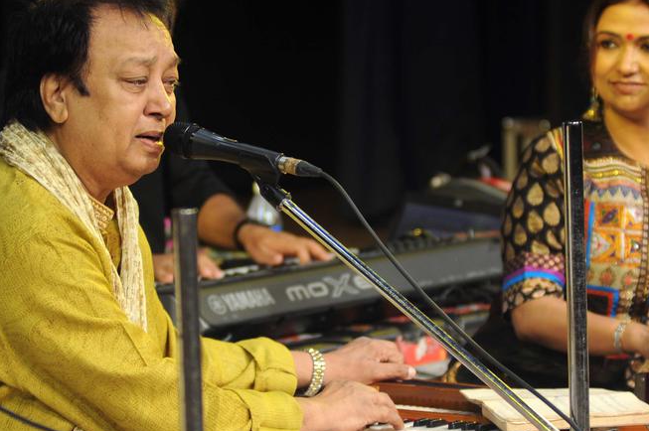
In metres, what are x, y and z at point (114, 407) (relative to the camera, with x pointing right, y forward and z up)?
(-0.35, 5.40, -0.32)

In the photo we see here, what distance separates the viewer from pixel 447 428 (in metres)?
6.27

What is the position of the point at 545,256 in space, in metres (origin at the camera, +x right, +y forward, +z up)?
(0.54, 7.99, -0.10)

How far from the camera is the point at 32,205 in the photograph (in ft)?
17.9

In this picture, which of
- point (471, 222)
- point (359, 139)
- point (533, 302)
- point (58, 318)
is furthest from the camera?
point (359, 139)

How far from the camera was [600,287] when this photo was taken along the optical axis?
808cm

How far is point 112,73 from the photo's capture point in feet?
18.5

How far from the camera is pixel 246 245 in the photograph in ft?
34.7

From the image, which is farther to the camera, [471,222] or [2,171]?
[471,222]

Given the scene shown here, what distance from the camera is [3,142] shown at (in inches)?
224

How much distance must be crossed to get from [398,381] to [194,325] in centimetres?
298

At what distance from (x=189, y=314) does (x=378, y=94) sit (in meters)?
15.1

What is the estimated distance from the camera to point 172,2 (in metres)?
6.16

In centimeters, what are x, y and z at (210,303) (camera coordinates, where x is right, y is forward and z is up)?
(-34, 956, -26)

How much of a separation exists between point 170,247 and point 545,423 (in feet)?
19.3

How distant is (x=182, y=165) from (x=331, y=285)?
2.62ft

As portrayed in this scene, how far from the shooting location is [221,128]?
20.8 meters

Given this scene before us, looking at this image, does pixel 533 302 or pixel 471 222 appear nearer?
pixel 533 302

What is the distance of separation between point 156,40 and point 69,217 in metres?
0.40

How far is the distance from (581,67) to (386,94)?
10.5 meters

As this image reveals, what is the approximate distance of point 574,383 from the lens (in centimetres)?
494

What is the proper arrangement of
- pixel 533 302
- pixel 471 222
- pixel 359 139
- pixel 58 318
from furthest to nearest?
pixel 359 139 > pixel 471 222 > pixel 533 302 > pixel 58 318

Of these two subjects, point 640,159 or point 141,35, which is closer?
point 141,35
